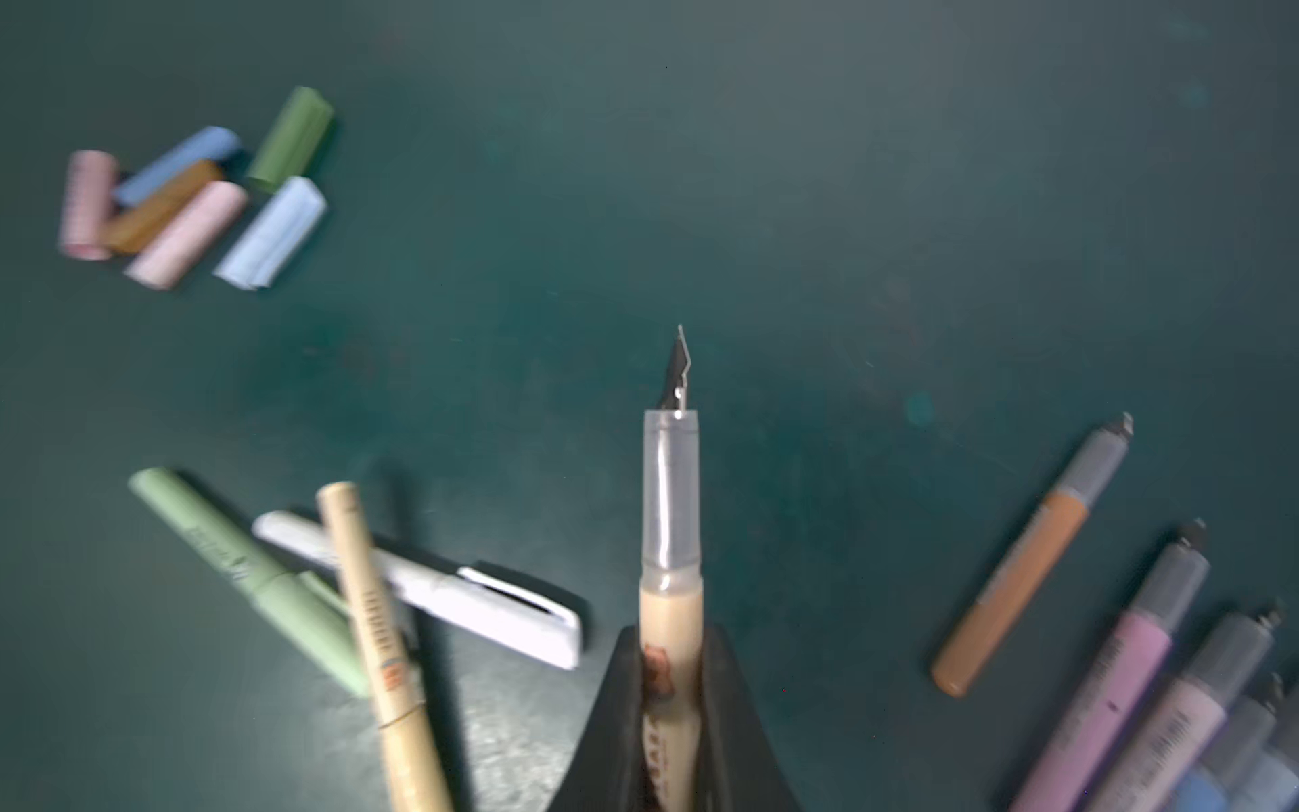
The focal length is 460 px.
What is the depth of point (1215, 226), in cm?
20.8
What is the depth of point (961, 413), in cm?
18.9
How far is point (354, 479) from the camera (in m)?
0.192
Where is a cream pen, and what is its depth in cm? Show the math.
Pixel: (670, 509)
Edges: (643, 569), (699, 569)
Apparent size = 699 − 643 = 56 px
True size ≈ 1.0 cm
Depth = focal length × true size ÷ apparent size = 460 × 1.0 ÷ 56 = 8.2 cm
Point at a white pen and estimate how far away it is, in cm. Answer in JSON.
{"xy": [467, 599], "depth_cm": 16.6}
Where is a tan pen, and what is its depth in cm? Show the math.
Pixel: (1057, 520)
Edges: (941, 689), (1128, 415)
Apparent size = √((1128 − 941)² + (689 − 415)²) = 332 px
True size ≈ 12.8 cm
Depth = focal length × true size ÷ apparent size = 460 × 12.8 ÷ 332 = 17.7 cm
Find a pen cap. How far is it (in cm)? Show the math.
Pixel: (1170, 587)
Edges: (1151, 620), (1195, 547)
Apparent size = √((1195 − 1151)² + (620 − 547)²) = 85 px
True size ≈ 3.1 cm
Depth = focal length × true size ÷ apparent size = 460 × 3.1 ÷ 85 = 16.8 cm
